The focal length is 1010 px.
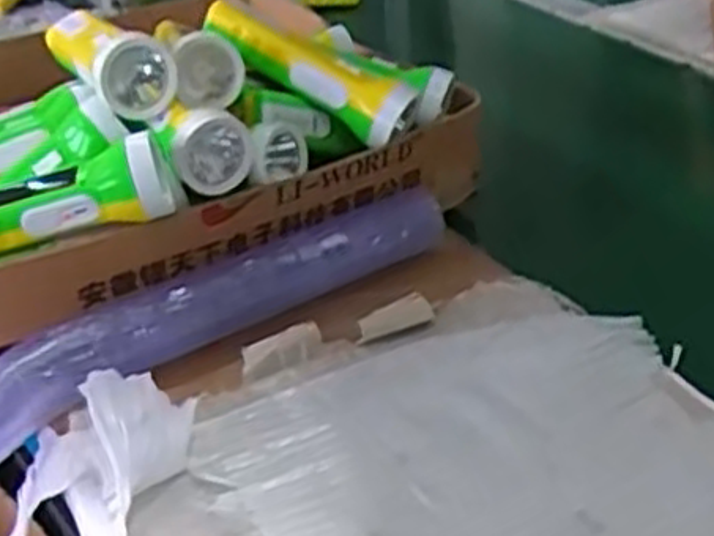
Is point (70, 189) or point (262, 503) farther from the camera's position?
point (70, 189)

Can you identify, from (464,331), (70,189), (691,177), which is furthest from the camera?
(691,177)

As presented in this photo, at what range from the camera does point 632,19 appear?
1131 millimetres

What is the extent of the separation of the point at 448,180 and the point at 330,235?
0.120 metres

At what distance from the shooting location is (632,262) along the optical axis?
1078 mm

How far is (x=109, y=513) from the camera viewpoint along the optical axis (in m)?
0.527

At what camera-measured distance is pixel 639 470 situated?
21.09 inches

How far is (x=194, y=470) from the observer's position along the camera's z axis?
1.792ft

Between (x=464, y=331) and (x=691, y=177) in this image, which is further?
(x=691, y=177)

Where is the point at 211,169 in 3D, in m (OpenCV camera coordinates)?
(-0.092, -0.062, 0.644)

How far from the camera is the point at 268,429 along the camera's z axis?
1.892 ft

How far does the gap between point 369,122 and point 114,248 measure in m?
0.215

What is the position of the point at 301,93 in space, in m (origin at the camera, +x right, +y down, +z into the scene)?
(-0.039, -0.121, 0.717)

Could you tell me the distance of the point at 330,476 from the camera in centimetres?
54.2

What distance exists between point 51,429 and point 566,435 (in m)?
0.297

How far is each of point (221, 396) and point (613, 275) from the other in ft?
1.972

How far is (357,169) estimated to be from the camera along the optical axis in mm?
701

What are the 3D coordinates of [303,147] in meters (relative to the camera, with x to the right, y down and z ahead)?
(-0.038, -0.083, 0.708)

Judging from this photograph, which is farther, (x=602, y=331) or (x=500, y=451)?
(x=602, y=331)

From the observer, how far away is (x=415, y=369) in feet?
2.044

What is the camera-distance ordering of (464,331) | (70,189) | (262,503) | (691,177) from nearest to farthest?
(262,503) → (70,189) → (464,331) → (691,177)

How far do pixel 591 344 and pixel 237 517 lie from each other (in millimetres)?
250

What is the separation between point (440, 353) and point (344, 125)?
19.3 centimetres
